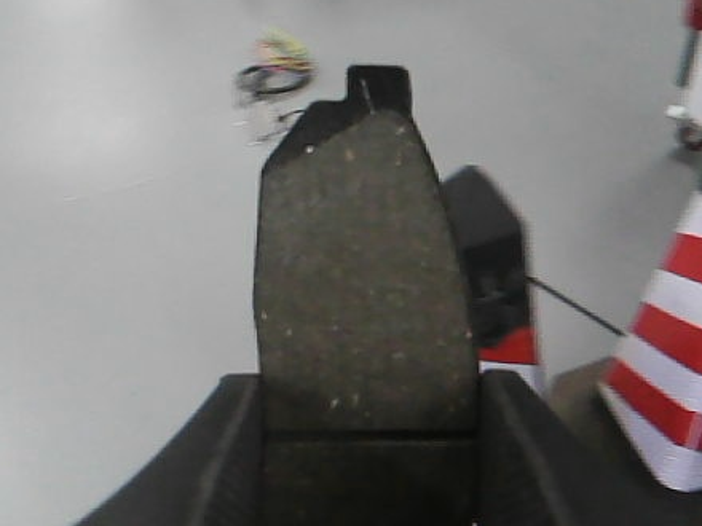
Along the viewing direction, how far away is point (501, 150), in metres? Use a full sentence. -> Point (501, 150) appears at a camera distance of 1.80 m.
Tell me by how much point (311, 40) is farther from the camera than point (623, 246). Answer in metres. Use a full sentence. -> In this image, point (311, 40) is behind point (623, 246) by roughly 0.69 m.
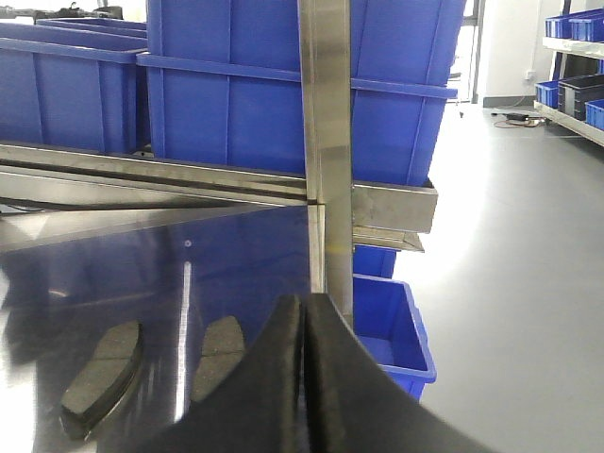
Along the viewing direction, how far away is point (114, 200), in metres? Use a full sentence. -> Point (114, 200) appears at a camera distance of 0.68 m.
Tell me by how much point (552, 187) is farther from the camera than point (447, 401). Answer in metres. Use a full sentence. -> In this image, point (552, 187) is behind point (447, 401) by roughly 1.62 m.
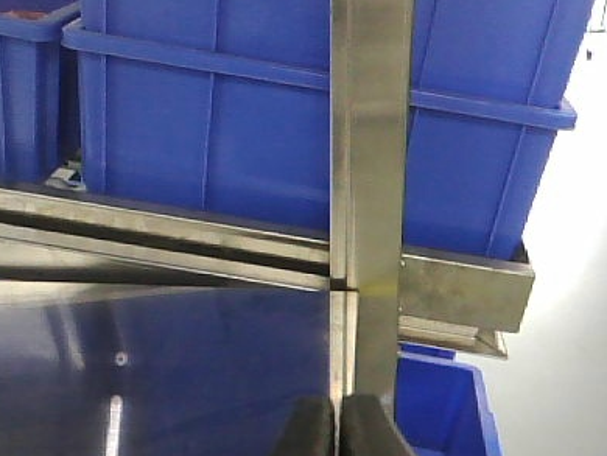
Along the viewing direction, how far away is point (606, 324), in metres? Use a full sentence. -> Point (606, 324) appears at a camera distance of 2.16 m.
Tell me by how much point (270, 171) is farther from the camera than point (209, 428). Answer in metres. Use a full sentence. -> In this image, point (270, 171) is behind point (209, 428) by roughly 0.23 m.
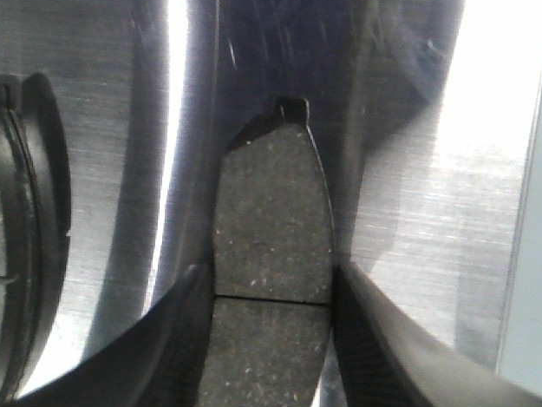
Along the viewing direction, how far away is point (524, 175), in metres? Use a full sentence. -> Point (524, 175) appears at a camera distance of 0.12 m.
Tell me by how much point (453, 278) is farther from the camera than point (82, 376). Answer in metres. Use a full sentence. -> In this image, point (453, 278) is behind point (82, 376) by roughly 0.05 m.
